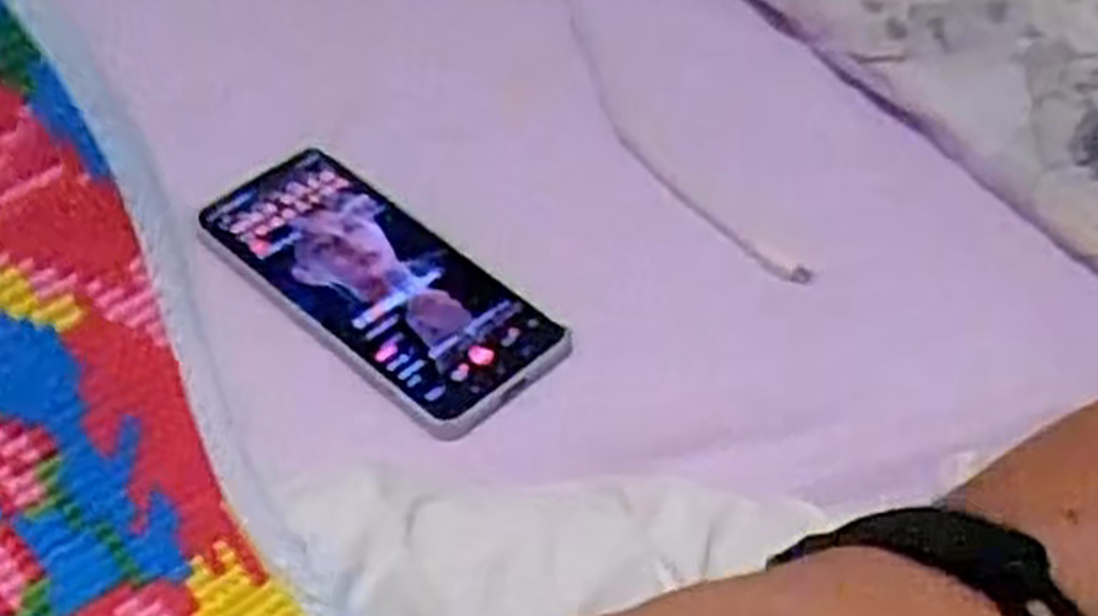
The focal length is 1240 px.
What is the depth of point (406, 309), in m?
0.52
